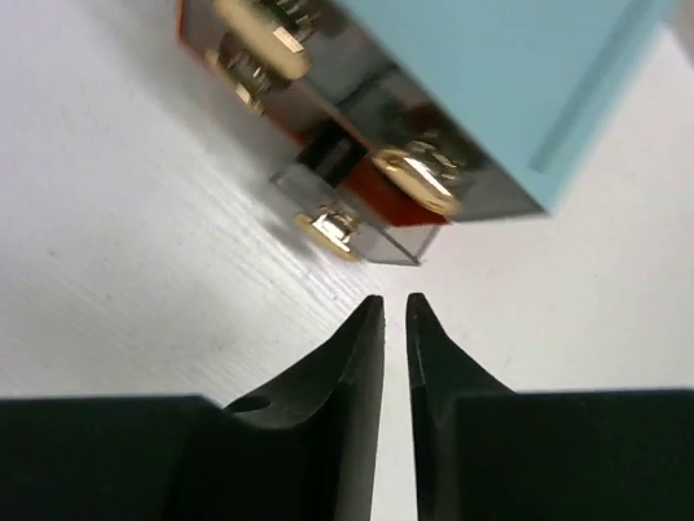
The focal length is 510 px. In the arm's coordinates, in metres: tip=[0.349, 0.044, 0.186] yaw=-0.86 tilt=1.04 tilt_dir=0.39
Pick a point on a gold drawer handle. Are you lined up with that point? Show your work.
Gold drawer handle: pixel (272, 42)
Going straight down, the gripper lands at: (274, 296)
Gap right in the image ~ -0.028 m
Gap up in the image ~ 0.094 m
Image right, in the arm's axes = (cos(yaw), sin(yaw)) = (cos(-0.86), sin(-0.86)) = (0.652, -0.758)
Image up, in the arm's axes = (-sin(yaw), cos(yaw)) = (0.758, 0.652)
Move = gap right * image right + gap up * image up = -0.028 * (0.652, -0.758) + 0.094 * (0.758, 0.652) = (0.053, 0.083) m
Goal = tip + move = (0.349, 0.044) + (0.053, 0.083) = (0.402, 0.127) m
Length of the move = sqrt(0.053**2 + 0.083**2) = 0.098 m
Lined up (within 0.02 m)? 0.098 >= 0.02, so no
